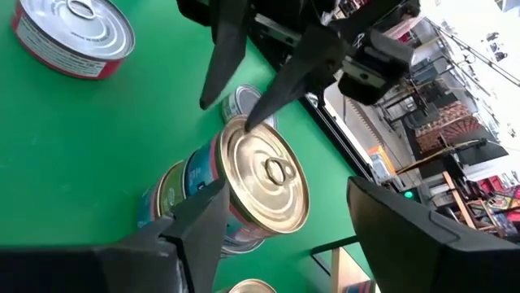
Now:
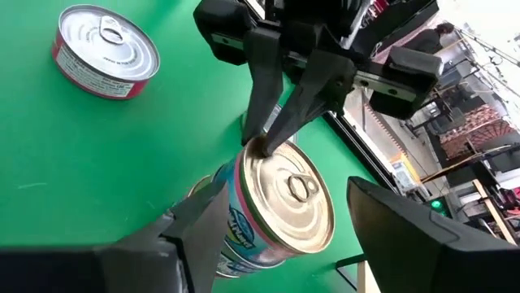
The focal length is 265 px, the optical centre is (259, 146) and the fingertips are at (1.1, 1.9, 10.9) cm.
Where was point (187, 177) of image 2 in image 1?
[161, 162]
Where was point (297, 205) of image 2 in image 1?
[273, 188]
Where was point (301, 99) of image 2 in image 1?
[289, 78]
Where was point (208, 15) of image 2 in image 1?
out of view
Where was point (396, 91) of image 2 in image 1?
[368, 76]
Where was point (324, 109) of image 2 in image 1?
[306, 92]
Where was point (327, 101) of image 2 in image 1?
[308, 83]
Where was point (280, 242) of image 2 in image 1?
[256, 222]
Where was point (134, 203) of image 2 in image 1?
[105, 188]
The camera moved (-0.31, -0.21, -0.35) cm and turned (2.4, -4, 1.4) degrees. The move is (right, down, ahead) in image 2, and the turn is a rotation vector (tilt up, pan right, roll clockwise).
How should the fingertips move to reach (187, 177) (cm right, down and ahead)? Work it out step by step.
Match in image 1: (161, 162)
Lens distortion: small
Without the rotation = (161, 162) rotated by (-2.4, 4, -1.4) degrees = (182, 175)
Disparity in x = 182 - 187 = -5 px, too small to triangulate
Estimated depth ≈ 26.9 cm
Right of the camera = (x - centre x) * depth / focal length = (187 - 259) * 26.9 / 265 = -7.3 cm
Down from the camera = (y - centre y) * depth / focal length = (177 - 146) * 26.9 / 265 = 3.1 cm
From the fingertips = (right, down, depth) - fingertips = (-7.3, 3.1, 26.9) - (1.1, 1.9, 10.9) = (-8.4, 1.2, 16.0) cm
Would the fingertips close on that exact spot? no
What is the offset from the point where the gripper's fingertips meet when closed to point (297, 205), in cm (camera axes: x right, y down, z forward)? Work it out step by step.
Match in image 1: (273, 188)
Lens distortion: small
Without the rotation = (273, 188) rotated by (-2.4, 4, -1.4) degrees = (293, 199)
Disparity in y = 199 - 205 = -6 px, too small to triangulate
Estimated depth ≈ 16.4 cm
Right of the camera = (x - centre x) * depth / focal length = (297 - 259) * 16.4 / 265 = 2.4 cm
Down from the camera = (y - centre y) * depth / focal length = (205 - 146) * 16.4 / 265 = 3.7 cm
From the fingertips = (right, down, depth) - fingertips = (2.4, 3.7, 16.4) - (1.1, 1.9, 10.9) = (1.3, 1.8, 5.5) cm
Would the fingertips close on that exact spot? no
